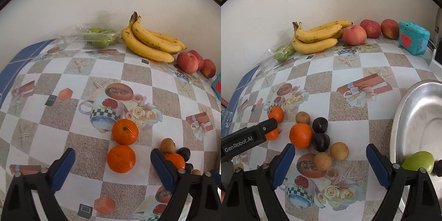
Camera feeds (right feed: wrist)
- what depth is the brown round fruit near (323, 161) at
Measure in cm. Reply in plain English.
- The camera is separated from the brown round fruit near (323, 161) by 12.5 cm.
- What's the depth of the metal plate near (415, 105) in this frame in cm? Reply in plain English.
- Looking through the camera, the metal plate near (415, 105) is about 13.4 cm away.
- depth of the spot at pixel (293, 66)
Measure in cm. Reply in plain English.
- The spot at pixel (293, 66) has a depth from the camera of 30.0 cm.
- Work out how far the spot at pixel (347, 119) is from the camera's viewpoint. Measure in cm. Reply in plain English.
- Along the camera's viewing axis, the spot at pixel (347, 119) is 16.8 cm out.
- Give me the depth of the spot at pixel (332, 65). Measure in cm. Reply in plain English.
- The spot at pixel (332, 65) lies at roughly 24.4 cm from the camera.
